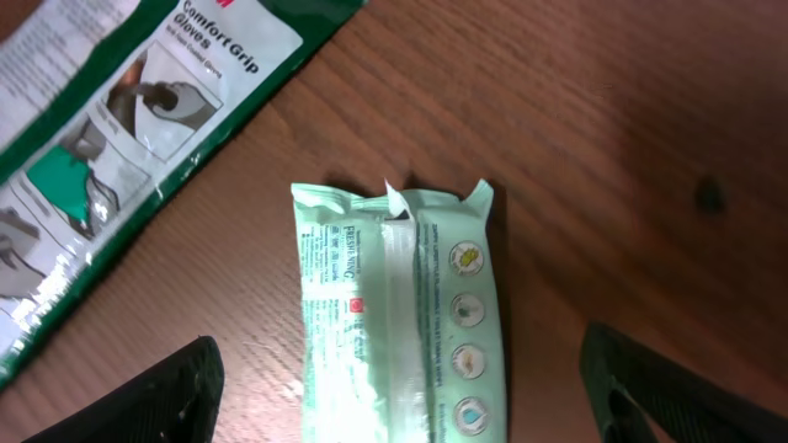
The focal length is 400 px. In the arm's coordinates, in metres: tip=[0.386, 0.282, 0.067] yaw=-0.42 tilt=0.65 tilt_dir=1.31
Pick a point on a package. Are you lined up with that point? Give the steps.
Package: pixel (403, 377)
Going straight down, the gripper lands at: (406, 346)
Offset right in the image ≈ -0.002 m
Offset up in the image ≈ -0.011 m
Image right, in the arm's axes = (cos(yaw), sin(yaw)) = (cos(-0.42), sin(-0.42)) = (0.913, -0.408)
Image up, in the arm's axes = (-sin(yaw), cos(yaw)) = (0.408, 0.913)
Move = offset right · image right + offset up · image up = -0.002 · (0.913, -0.408) + (-0.011) · (0.408, 0.913) = (-0.006, -0.009) m
Target = tip + move = (0.386, 0.282) + (-0.006, -0.009) = (0.380, 0.273) m
Distance to move = √((-0.006)² + (-0.009)²) = 0.011 m
Lined up (within 0.02 m)? 0.011 < 0.02, so yes
